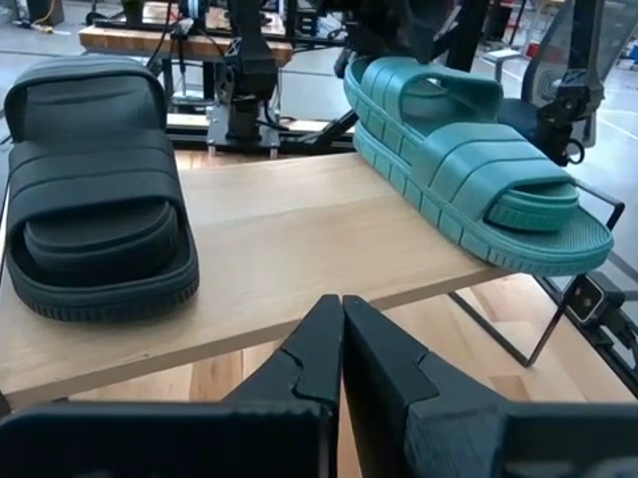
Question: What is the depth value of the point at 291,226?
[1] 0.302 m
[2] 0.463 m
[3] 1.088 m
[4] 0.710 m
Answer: [1]

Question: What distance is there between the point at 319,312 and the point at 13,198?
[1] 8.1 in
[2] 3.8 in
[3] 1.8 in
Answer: [1]

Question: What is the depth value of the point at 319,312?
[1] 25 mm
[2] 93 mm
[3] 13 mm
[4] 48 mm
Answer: [2]

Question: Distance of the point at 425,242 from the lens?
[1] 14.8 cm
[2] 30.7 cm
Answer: [2]

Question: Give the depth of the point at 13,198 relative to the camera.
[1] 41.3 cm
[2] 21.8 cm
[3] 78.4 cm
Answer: [2]

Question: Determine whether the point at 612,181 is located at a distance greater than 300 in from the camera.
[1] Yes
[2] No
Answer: [2]

